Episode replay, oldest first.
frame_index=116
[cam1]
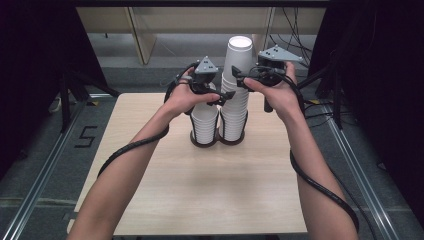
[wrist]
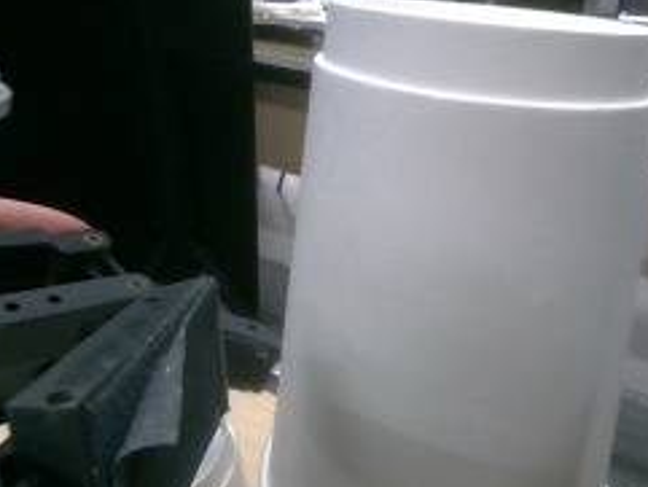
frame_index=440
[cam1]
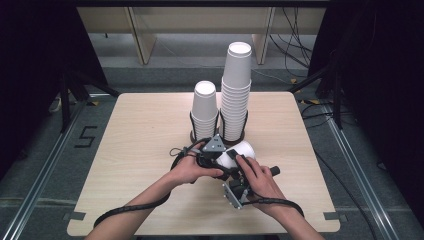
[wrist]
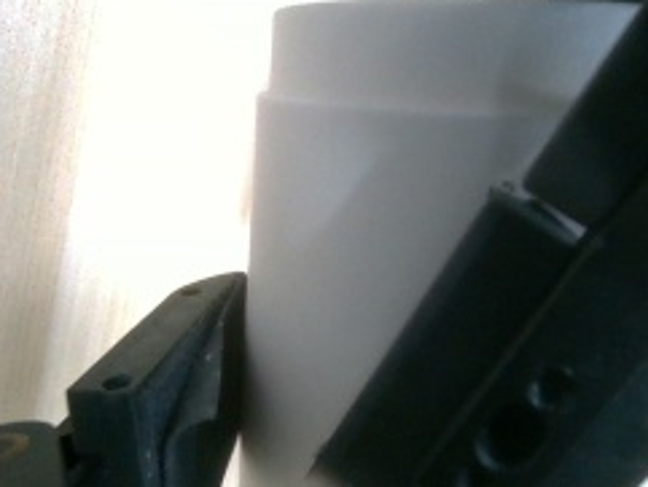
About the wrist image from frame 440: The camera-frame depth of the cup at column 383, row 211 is 6.1 centimetres.
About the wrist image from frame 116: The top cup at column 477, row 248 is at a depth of 9.1 centimetres.
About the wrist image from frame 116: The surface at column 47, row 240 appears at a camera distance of 17.7 centimetres.
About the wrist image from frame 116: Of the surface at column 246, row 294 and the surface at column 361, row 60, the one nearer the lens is the surface at column 361, row 60.
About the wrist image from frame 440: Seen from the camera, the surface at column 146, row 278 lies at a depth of 17.2 centimetres.
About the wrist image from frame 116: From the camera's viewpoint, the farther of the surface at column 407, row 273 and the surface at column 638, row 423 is the surface at column 638, row 423.
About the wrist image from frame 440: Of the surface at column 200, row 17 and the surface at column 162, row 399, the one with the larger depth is the surface at column 200, row 17.
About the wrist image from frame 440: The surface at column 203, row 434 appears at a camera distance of 7.4 centimetres.
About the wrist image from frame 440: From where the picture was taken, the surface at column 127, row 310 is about 16.7 centimetres away.
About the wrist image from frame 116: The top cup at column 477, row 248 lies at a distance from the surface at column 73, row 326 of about 11.6 centimetres.
